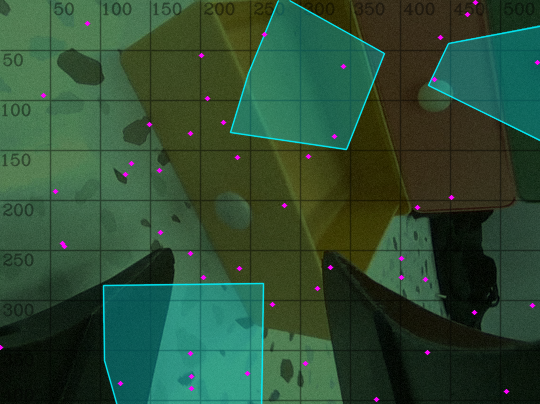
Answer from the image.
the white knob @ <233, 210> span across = 2.1cm
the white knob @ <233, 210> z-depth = 18.8cm
